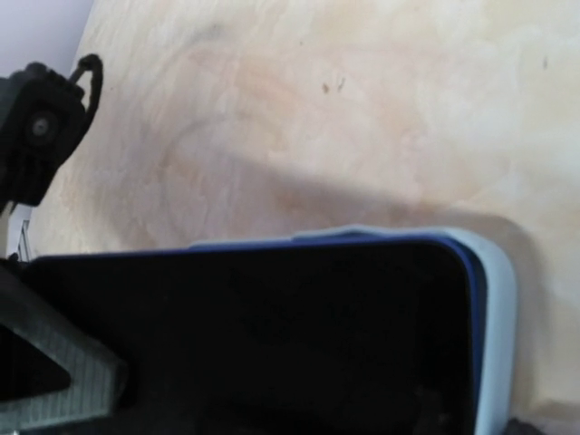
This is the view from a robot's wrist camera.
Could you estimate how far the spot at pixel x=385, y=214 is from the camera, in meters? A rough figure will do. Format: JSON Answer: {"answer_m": 0.14}
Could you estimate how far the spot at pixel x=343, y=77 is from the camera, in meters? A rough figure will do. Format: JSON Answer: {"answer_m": 0.16}
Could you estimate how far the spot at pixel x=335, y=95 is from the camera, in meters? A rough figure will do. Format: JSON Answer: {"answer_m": 0.16}
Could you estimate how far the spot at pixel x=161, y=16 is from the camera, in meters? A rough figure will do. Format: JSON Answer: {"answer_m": 0.33}
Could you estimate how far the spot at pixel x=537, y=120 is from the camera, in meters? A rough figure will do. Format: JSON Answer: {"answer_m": 0.10}
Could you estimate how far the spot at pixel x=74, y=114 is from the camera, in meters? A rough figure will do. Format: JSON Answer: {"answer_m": 0.18}
